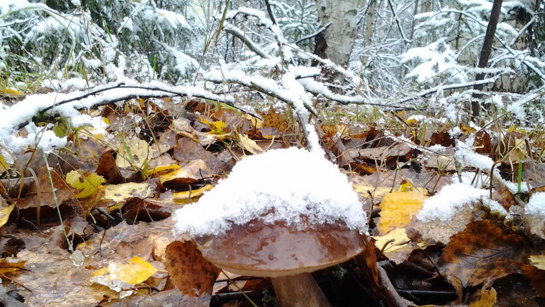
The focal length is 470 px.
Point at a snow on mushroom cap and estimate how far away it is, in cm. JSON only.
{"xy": [276, 194], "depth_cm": 20.7}
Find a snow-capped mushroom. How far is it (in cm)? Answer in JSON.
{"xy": [280, 225], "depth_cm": 20.2}
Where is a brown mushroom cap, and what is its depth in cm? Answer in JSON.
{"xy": [280, 247], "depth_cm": 19.7}
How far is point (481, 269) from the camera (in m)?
0.252
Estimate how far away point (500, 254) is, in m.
0.256
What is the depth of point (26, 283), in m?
0.269
